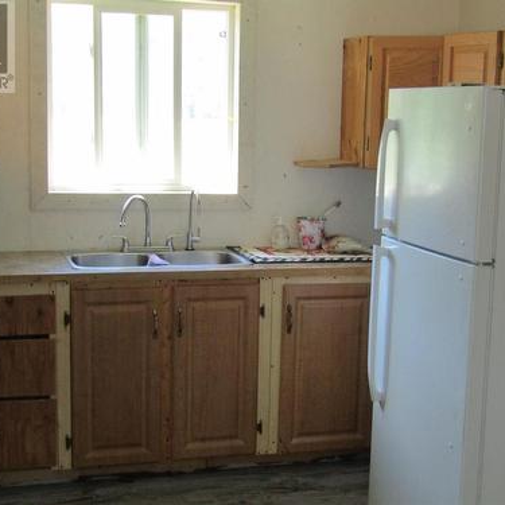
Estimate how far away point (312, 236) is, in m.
3.869
